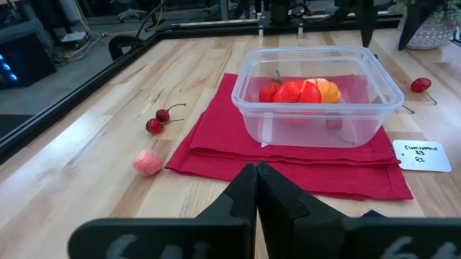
If we only count the gripper's forward direction, how far is the white label card at (x=421, y=155) from the fingertips in cm?
14

how far from the strawberry at (x=269, y=89) are the gripper tips right now
(Unit: cm)
25

If you want to line up with the white label card at (x=421, y=155), is it a left or a right move?
right

